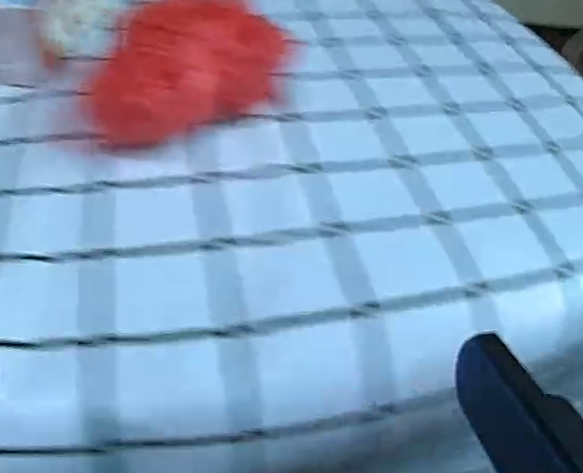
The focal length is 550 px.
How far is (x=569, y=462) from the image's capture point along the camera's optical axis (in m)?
0.074

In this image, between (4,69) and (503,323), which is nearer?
(503,323)

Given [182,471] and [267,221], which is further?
[267,221]

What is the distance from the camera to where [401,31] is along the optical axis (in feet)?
1.119

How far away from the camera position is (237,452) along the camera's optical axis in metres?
0.170

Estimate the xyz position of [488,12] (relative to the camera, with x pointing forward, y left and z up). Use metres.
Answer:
(0.385, -0.159, 0.170)

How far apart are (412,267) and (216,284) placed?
0.073m

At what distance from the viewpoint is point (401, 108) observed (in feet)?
0.915

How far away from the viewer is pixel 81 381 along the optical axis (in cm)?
16.2

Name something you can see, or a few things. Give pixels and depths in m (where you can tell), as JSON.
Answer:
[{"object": "crumpled red bag", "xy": [188, 71], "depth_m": 0.224}, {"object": "clear crumpled plastic wrapper", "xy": [57, 13]}, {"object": "checked tablecloth", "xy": [147, 268], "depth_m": 0.193}]

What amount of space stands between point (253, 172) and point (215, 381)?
0.324 feet

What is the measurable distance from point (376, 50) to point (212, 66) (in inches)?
5.16

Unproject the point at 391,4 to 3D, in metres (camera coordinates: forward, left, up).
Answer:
(0.374, -0.077, 0.168)

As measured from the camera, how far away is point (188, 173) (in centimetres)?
23.0

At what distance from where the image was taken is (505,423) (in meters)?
0.094

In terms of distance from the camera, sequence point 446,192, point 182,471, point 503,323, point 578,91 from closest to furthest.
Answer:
point 182,471
point 503,323
point 446,192
point 578,91

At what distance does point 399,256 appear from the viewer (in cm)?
20.8

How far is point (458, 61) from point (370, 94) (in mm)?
79
